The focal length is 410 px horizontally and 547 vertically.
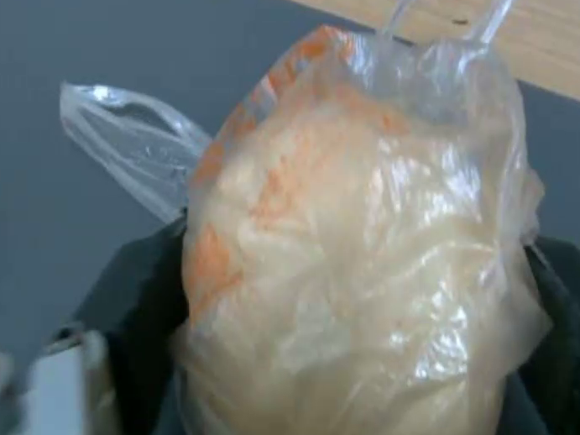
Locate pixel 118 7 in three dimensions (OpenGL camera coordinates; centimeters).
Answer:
(-8.2, 7.6, -20.2)

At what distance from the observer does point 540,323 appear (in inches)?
3.57

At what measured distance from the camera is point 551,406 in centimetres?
8.9

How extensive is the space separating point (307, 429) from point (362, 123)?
4.9 cm

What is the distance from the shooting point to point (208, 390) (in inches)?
3.47

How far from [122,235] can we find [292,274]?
0.252 ft

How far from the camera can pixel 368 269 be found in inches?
3.24

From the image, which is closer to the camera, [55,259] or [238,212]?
[238,212]

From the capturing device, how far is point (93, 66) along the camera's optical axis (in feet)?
0.589

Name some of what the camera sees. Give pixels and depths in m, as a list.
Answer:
- bag [361, 264]: 0.082 m

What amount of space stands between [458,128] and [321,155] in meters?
0.033

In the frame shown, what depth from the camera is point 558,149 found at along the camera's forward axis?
15.5cm

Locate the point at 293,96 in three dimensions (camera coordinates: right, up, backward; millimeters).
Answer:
(1, 22, -102)

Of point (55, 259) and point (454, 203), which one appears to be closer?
point (454, 203)

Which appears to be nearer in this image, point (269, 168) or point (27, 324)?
point (269, 168)

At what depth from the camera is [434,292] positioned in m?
0.081

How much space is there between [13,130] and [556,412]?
190 mm

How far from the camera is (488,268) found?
0.277 feet
